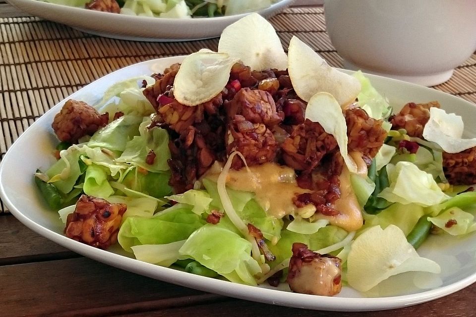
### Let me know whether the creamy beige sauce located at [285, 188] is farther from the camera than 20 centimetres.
Yes

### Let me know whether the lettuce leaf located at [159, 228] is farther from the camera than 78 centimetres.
No

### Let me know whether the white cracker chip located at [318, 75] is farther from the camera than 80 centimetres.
No

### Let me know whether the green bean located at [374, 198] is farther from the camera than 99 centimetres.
No

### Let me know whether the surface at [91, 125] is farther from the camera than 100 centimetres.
No

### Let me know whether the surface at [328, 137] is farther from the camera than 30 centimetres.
Yes

